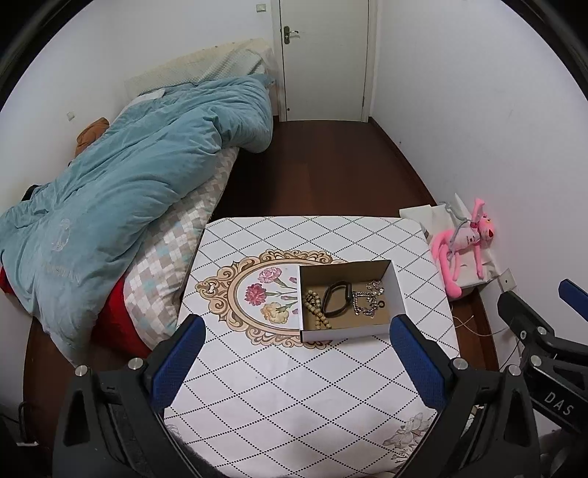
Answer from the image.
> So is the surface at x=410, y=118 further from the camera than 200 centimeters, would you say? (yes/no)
No.
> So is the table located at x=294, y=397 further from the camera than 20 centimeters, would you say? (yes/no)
Yes.
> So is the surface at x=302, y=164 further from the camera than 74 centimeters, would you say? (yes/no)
Yes.
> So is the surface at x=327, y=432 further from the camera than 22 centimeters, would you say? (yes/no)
Yes.
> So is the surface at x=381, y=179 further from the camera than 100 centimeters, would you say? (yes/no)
Yes.
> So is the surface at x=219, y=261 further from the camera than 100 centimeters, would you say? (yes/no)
No.
